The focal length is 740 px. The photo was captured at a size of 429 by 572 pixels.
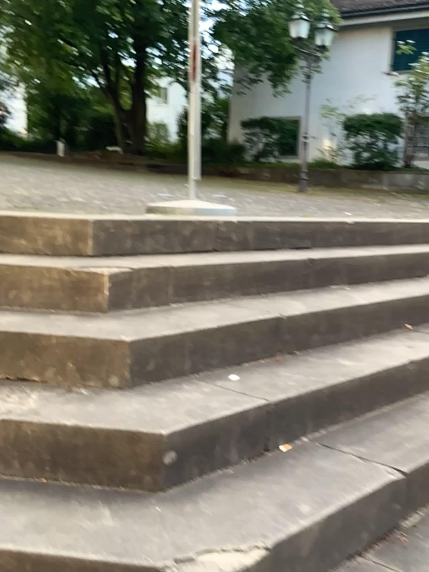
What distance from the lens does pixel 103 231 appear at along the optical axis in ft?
9.41

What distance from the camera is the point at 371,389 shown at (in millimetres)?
2523

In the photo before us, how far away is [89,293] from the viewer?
2473mm

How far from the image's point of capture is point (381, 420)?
241cm

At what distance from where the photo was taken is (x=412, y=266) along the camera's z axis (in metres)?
4.05

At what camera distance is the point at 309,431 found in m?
2.20

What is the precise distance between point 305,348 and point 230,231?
0.82m

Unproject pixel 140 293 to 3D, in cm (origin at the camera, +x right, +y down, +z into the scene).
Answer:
(-26, 3, 261)

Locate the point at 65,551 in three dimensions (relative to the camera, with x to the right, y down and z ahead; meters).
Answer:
(-0.29, 0.52, 1.47)

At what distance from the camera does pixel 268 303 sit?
2888 mm

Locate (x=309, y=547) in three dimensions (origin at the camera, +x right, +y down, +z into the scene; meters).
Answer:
(0.21, 0.58, 1.63)

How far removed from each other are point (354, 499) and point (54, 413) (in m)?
0.75

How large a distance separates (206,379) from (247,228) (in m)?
1.39

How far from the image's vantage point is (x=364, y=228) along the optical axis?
4162 mm

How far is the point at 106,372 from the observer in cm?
208
